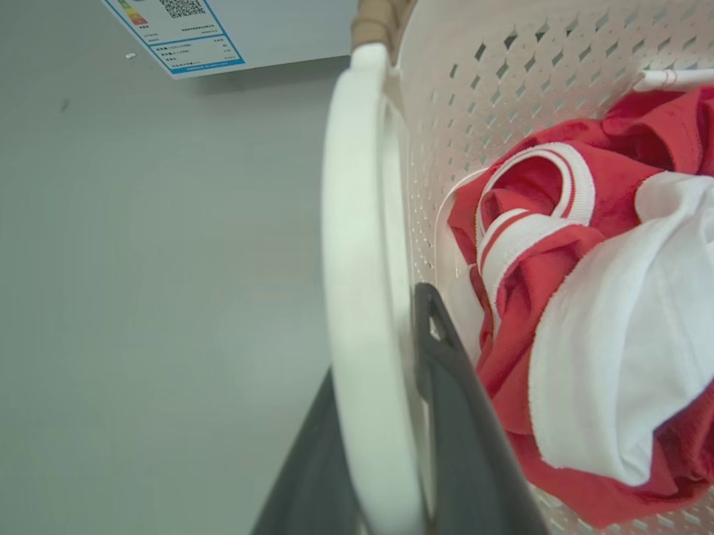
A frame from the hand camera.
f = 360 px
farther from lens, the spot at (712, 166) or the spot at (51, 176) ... the spot at (51, 176)
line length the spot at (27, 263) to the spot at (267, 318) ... 6.7 in
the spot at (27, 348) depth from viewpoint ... 9.8 in
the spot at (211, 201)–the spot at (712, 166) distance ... 11.2 in
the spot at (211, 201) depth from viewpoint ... 10.0 in
